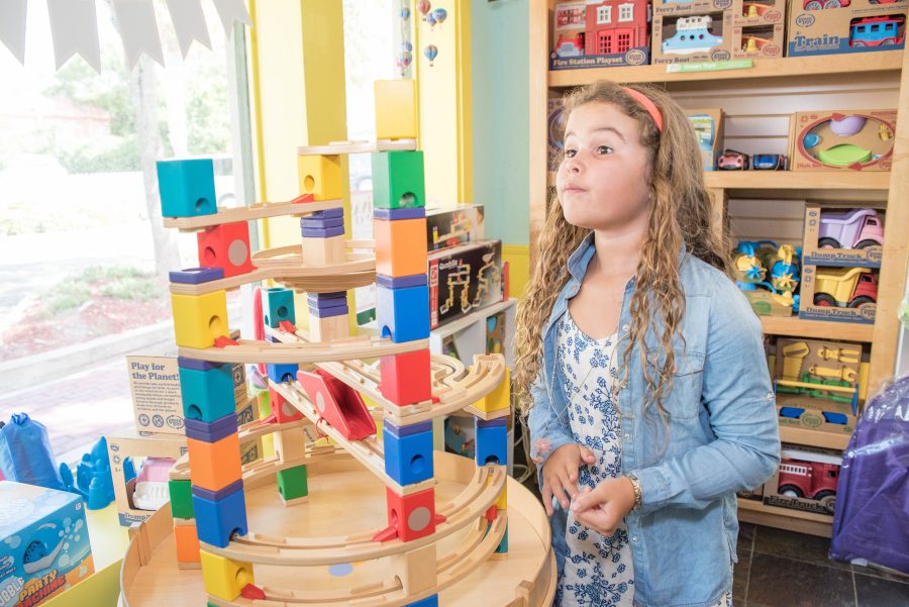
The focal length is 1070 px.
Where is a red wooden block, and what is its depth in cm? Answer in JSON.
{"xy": [226, 247], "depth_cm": 149.0}
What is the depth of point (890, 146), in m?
2.92
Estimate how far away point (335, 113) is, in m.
2.79
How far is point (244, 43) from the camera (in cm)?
277.0
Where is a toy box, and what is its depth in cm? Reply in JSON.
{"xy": [841, 139], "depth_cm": 298.9}
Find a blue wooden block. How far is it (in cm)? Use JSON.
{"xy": [408, 451], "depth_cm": 149.6}
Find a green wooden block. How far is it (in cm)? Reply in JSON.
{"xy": [398, 180], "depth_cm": 145.5}
